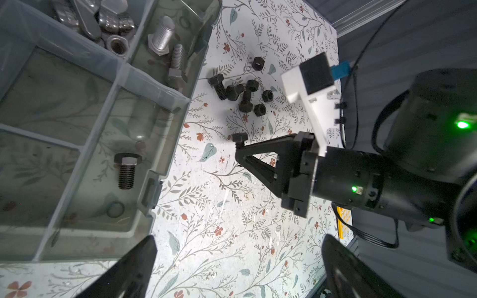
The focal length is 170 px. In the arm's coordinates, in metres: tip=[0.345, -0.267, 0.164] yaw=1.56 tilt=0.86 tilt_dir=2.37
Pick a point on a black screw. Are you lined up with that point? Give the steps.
Black screw: pixel (126, 170)
Where the gripper would land if it went straight down: (161, 204)
Error right in the picture ~ -0.041 m
Error up in the picture ~ 0.041 m
Picture right, in the arm's axes = (cos(yaw), sin(yaw)) = (cos(1.56), sin(1.56)) = (0.011, 1.000)
Picture up, in the arm's axes = (-sin(yaw), cos(yaw)) = (-1.000, 0.011)
Move = error right * picture right + error up * picture up = -0.041 * (0.011, 1.000) + 0.041 * (-1.000, 0.011) = (-0.041, -0.041) m
New position = tip + move = (0.345, -0.267) + (-0.041, -0.041) = (0.304, -0.308) m
Length of the move = sqrt((-0.041)**2 + (-0.041)**2) = 0.058 m
Lined up (within 0.02 m)? 0.058 >= 0.02, so no
